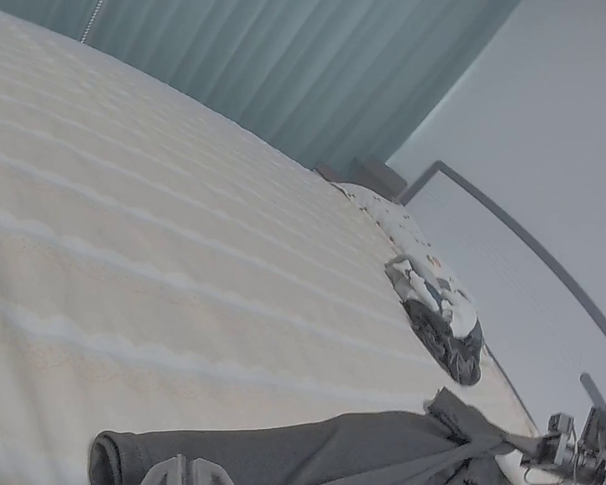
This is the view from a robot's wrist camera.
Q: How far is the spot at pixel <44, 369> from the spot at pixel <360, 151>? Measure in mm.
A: 2003 millimeters.
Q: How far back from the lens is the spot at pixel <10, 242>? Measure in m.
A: 0.146 meters.
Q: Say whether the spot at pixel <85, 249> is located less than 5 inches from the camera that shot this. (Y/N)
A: N.
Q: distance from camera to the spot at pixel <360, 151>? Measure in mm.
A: 1972 millimeters.
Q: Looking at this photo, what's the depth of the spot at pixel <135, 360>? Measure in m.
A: 0.159 meters.
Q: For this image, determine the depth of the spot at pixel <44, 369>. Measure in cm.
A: 11.2 centimeters.
